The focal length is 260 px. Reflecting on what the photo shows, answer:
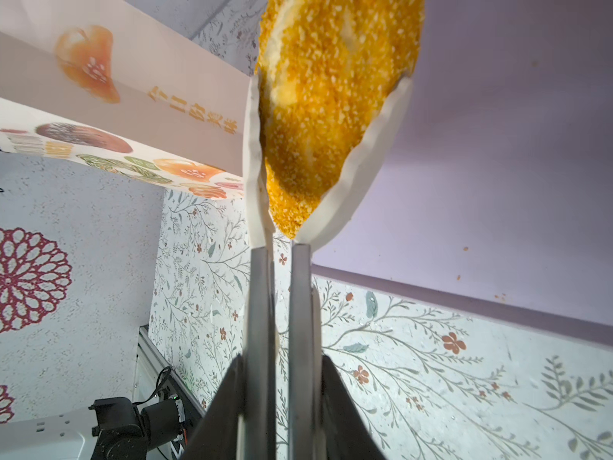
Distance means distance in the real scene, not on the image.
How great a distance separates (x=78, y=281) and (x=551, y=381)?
808mm

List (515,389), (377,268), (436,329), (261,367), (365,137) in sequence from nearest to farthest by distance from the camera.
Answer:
(261,367) < (365,137) < (515,389) < (436,329) < (377,268)

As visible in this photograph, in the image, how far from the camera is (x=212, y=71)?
0.241 metres

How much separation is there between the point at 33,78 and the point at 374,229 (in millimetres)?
284

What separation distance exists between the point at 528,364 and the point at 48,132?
14.97 inches

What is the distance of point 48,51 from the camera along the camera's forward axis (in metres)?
0.161

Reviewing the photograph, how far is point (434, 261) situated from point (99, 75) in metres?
0.297

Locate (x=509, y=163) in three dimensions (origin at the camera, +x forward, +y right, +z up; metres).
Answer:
(0.189, 0.137, 0.043)

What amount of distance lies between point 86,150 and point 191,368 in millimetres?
394

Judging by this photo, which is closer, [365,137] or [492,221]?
[365,137]

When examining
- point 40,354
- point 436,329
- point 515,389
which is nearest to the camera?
point 515,389

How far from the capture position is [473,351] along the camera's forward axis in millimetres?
198

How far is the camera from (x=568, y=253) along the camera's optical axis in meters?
0.169

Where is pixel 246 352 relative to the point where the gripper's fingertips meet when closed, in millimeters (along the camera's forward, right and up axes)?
(-14, -9, 12)

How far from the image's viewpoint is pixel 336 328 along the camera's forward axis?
0.893 feet

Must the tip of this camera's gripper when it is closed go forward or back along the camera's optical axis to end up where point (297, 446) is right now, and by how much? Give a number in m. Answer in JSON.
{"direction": "back", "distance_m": 0.024}

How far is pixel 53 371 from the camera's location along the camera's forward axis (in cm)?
55.4

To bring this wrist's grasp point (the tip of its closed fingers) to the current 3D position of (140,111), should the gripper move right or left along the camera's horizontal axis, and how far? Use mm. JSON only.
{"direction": "left", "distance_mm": 132}

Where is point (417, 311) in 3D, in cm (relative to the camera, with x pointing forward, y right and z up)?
(22.4, 9.0, -6.2)

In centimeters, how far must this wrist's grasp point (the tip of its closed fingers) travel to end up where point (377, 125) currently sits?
9.3

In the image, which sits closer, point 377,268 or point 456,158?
point 456,158

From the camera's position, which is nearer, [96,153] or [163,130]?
[163,130]

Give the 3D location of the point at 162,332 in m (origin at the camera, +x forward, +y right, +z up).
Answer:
(0.574, -0.337, -0.224)

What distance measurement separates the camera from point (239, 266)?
15.50 inches

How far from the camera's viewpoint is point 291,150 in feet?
0.366

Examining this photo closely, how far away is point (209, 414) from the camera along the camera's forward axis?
65 mm

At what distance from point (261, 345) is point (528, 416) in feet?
0.641
